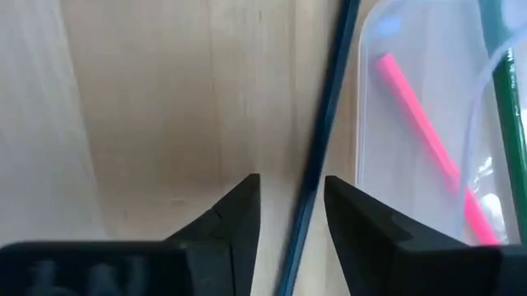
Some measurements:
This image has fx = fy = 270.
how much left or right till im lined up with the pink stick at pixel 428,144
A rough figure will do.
7 cm to the right
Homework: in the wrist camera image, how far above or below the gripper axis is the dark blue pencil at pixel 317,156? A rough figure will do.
1 cm up
